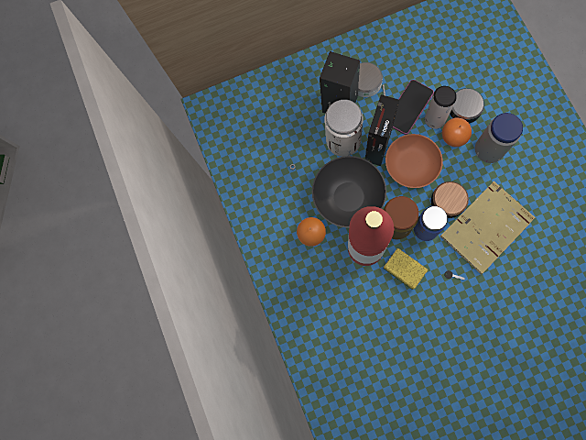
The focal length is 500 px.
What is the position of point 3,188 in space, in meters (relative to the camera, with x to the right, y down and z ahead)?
(-1.291, -0.141, 2.334)

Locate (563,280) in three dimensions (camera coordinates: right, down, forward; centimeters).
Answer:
(63.6, 14.3, 114.9)

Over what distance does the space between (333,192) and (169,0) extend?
0.568 metres

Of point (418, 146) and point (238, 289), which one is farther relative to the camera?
point (238, 289)

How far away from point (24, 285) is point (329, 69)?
177.4cm

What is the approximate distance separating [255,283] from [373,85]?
57.3cm

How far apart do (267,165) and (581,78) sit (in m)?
1.738

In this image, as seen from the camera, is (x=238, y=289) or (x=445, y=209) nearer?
(x=445, y=209)

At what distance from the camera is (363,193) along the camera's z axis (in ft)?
4.056

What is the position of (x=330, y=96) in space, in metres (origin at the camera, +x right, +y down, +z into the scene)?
(0.088, -0.292, 1.193)

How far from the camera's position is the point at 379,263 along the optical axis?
1199mm

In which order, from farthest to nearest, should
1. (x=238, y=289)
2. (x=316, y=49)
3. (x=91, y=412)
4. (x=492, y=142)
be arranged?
(x=91, y=412) > (x=238, y=289) > (x=316, y=49) > (x=492, y=142)

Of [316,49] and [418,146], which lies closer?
[418,146]

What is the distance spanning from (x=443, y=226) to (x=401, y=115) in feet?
1.124

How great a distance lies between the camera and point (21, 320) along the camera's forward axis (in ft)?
7.241

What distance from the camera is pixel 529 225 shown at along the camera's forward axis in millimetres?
1185

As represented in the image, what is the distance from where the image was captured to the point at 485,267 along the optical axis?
3.804 feet

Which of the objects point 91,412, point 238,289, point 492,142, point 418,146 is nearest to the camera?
point 492,142

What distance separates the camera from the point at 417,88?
128.1 cm

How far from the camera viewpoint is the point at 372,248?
0.972 meters

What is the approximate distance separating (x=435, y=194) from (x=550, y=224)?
0.290m

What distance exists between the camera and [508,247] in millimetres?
1179

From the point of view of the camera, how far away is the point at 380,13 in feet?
4.838
